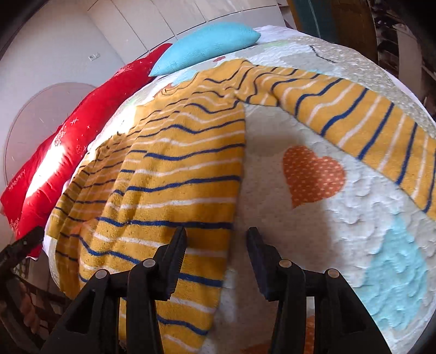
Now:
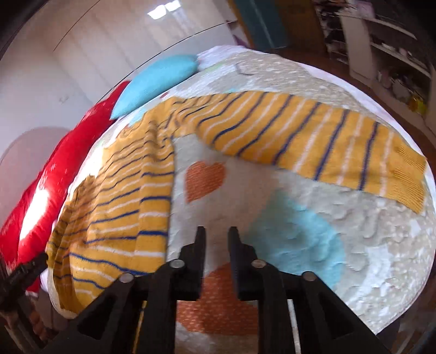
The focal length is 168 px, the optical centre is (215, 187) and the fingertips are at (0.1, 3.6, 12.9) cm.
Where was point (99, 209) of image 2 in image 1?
[125, 176]
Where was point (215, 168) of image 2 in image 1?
[329, 164]
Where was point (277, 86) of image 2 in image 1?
[370, 86]
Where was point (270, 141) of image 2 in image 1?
[388, 151]
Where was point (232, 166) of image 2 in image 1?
[352, 168]
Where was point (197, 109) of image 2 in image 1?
[287, 80]
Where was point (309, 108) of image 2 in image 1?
[410, 126]
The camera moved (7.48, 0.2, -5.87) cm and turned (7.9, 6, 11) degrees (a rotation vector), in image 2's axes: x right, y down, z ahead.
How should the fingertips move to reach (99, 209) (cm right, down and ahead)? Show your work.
Same point in image 1: (125, 176)
Lens distortion: too large to triangulate
Estimated depth ≈ 25.0 cm
Right of the camera ≈ -21.0 cm
Down from the camera ≈ 3.9 cm
From the fingertips = (right, down, depth) - fingertips = (-21.0, 3.9, 25.0) - (0.1, 3.6, 12.9) = (-21.1, 0.3, 12.1) cm
If I closed now, would that point be between the fingertips? no
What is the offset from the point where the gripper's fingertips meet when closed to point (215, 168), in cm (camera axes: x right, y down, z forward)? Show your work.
Same point in image 1: (329, 164)
Lens distortion: too large to triangulate
Estimated depth ≈ 18.2 cm
Right of the camera = (x - centre x) · depth / focal length = (215 - 215) · 18.2 / 168 = 0.0 cm
Down from the camera = (y - centre y) · depth / focal length = (168 - 187) · 18.2 / 168 = -2.1 cm
From the fingertips = (right, down, depth) - fingertips = (0.0, -2.1, 18.2) - (0.1, 3.6, 12.9) = (-0.1, -5.7, 5.3) cm
If I closed now, would that point be between the fingertips? no
